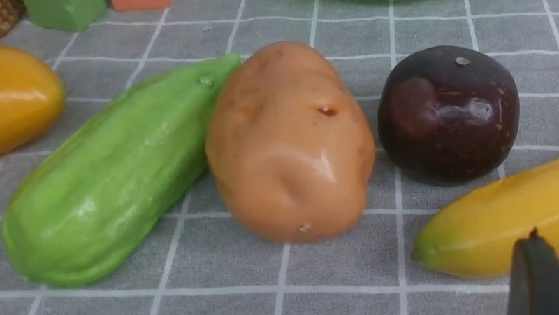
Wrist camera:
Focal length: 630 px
the point at (244, 223) depth value: 25.3 cm
the point at (495, 85)/the point at (538, 26) closer to camera: The point at (495, 85)
range to the point at (513, 122): 26.3 cm
distance between the point at (495, 85) and the point at (68, 174): 17.6 cm
measured distance the point at (244, 223) to the point at (513, 122): 12.2 cm
depth at the point at (205, 124): 28.9 cm
3D dist the point at (169, 140) to the point at (538, 26): 23.4 cm
the point at (169, 140) distance from lens: 27.7 cm
